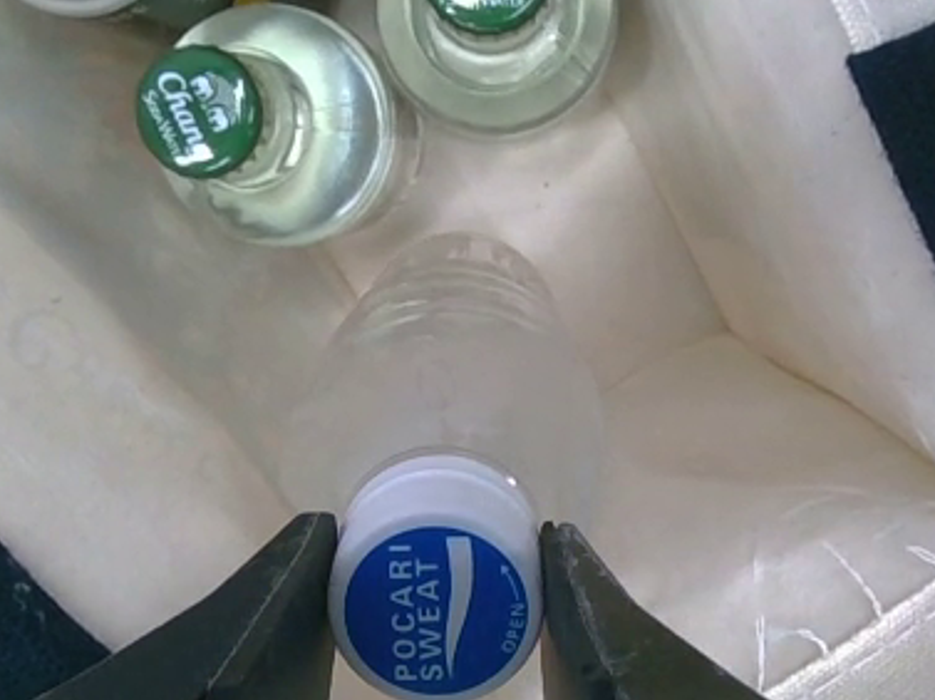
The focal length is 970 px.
Horizontally in the photo, is the path from the bag @ column 908, row 490 to the bottle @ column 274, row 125 to the right or to the left?
Left.
Is the width of the bottle smaller than 5 in? Reply YES or NO.
YES.
If the robot picked up the bottle and carried it over to the bag @ column 908, row 490, would it move up or down in the image?
Down.
